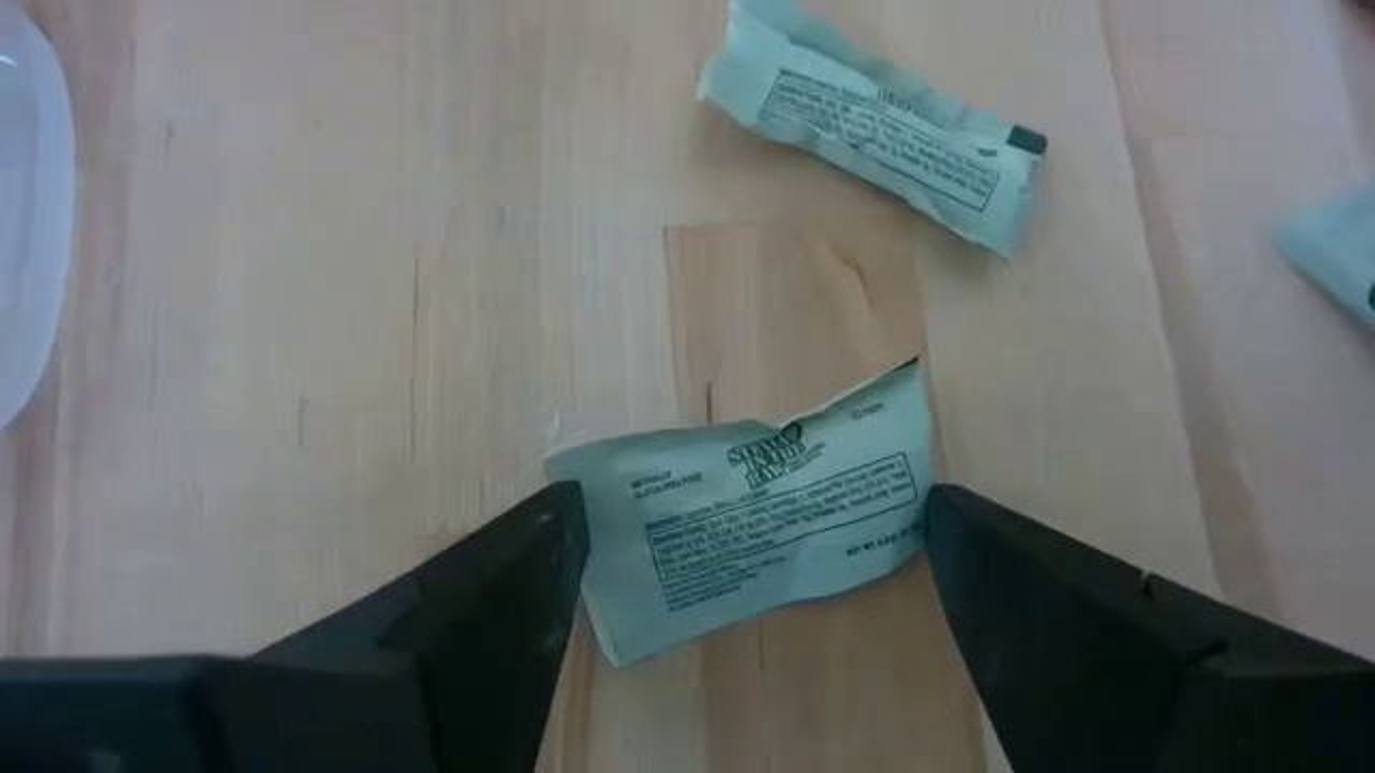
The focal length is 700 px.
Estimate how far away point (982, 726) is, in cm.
10.8
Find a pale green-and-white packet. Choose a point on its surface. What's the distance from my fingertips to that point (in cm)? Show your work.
Where the fingertips would meet: at (757, 515), depth ≈ 11.0 cm
Pale green-and-white packet: at (753, 516), depth ≈ 10.7 cm
Forward = object depth - fingertip depth = 10.7 - 11.0 = -0.3 cm
Right of the fingertips ≈ -0.1 cm
Down from the fingertips ≈ 0.0 cm
Total distance = √(forward² + right² + down²) = √((-0.3)² + (-0.1)² + 0.0²) = 0.3 cm
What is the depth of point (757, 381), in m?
0.113
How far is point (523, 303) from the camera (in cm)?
11.2
